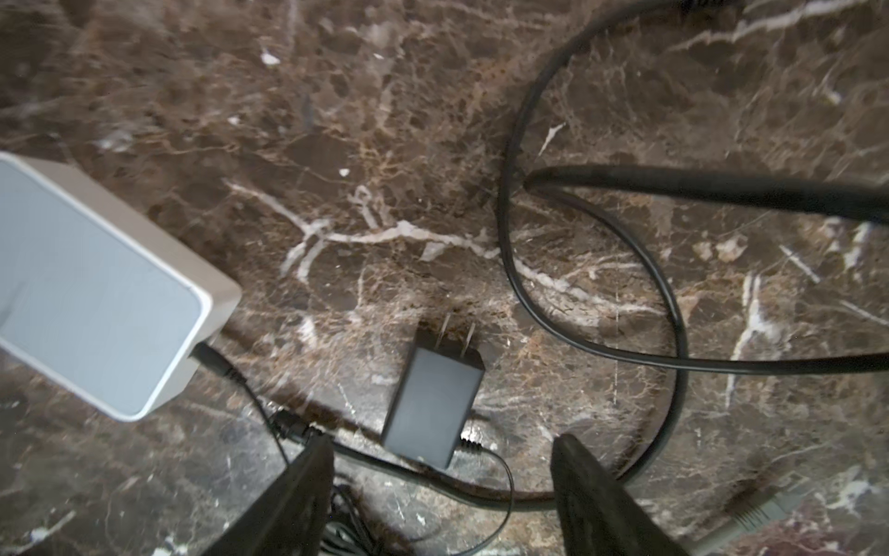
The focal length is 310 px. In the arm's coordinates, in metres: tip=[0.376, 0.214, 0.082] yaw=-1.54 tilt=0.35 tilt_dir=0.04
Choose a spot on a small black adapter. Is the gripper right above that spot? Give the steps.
Small black adapter: at (442, 375)
Spot straight below the gripper: (441, 383)
Gap right in the image ≈ 0.001 m
Gap up in the image ≈ 0.003 m
Image right, in the arm's axes = (cos(yaw), sin(yaw)) = (cos(-1.54), sin(-1.54)) = (0.031, -1.000)
Image up, in the arm's axes = (-sin(yaw), cos(yaw)) = (1.000, 0.031)
Move = gap right × image right + gap up × image up = 0.001 × (0.031, -1.000) + 0.003 × (1.000, 0.031) = (0.003, -0.001) m
Target = tip + move = (0.376, 0.214) + (0.003, -0.001) = (0.379, 0.213) m
Distance to move = √(0.003² + (-0.001)²) = 0.003 m
Lined up (within 0.02 m)? 0.003 < 0.02, so yes
